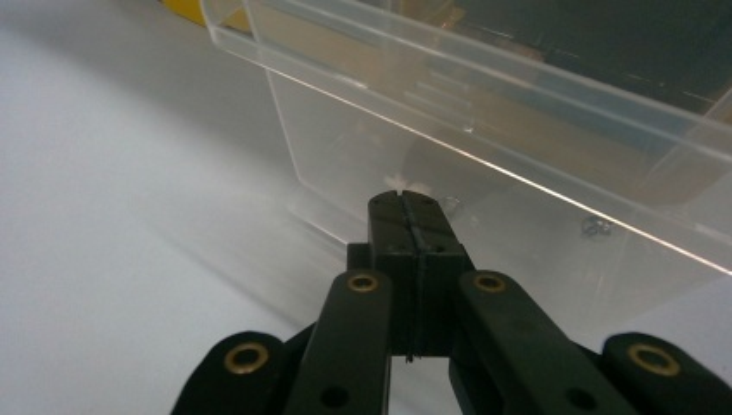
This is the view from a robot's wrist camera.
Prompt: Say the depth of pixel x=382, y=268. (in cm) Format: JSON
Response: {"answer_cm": 8.0}

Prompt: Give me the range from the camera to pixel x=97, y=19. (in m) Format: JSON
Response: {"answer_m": 0.260}

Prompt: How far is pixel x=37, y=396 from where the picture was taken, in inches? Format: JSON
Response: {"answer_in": 5.0}

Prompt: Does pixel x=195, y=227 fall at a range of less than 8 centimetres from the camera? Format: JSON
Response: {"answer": false}

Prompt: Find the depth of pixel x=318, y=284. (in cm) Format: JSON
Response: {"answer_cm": 14.9}

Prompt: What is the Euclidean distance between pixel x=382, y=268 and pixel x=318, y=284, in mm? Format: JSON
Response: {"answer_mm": 74}

